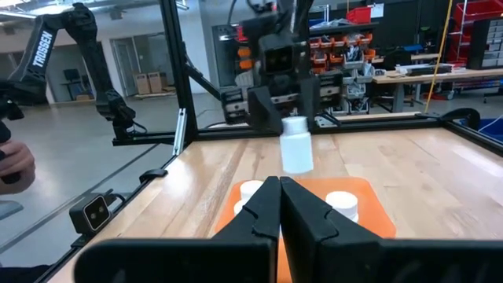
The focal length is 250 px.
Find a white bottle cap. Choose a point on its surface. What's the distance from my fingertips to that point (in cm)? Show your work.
Where the fingertips would meet: pixel (276, 185), depth ≈ 10.9 cm
White bottle cap: pixel (343, 200), depth ≈ 30.0 cm
Forward = object depth - fingertip depth = 30.0 - 10.9 = 19.1 cm
Right of the fingertips ≈ 9.8 cm
Down from the fingertips ≈ 5.1 cm
Total distance = sqrt(forward^2 + right^2 + down^2) = sqrt(19.1^2 + 9.8^2 + 5.1^2) = 22.1 cm
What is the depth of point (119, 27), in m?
4.47
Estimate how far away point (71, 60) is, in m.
4.53
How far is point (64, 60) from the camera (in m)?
4.52
